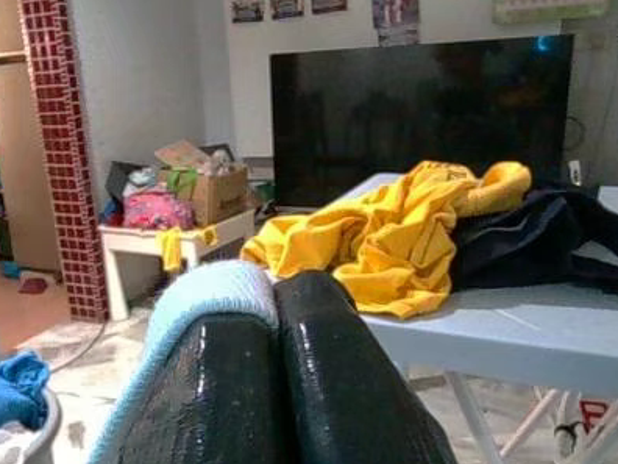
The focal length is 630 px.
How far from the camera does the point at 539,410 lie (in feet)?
3.979

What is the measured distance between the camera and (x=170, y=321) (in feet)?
0.250

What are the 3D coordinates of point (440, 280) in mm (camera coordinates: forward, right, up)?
(754, 153, -58)

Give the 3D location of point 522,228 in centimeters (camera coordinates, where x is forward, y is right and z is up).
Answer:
(75.9, 24.6, 0.2)

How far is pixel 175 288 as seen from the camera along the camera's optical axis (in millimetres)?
84

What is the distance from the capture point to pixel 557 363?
1.981 ft

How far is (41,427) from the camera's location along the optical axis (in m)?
0.815

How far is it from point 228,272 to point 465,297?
26.99 inches

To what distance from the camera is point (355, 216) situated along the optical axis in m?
0.821

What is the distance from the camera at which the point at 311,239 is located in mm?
818

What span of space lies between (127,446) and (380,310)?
64.3cm

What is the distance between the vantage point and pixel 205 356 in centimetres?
6.9

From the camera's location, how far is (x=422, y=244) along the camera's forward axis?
2.489 ft

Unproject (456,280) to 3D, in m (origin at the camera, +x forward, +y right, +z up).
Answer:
(0.766, 0.174, -0.059)

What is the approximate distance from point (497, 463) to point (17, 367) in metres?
0.698
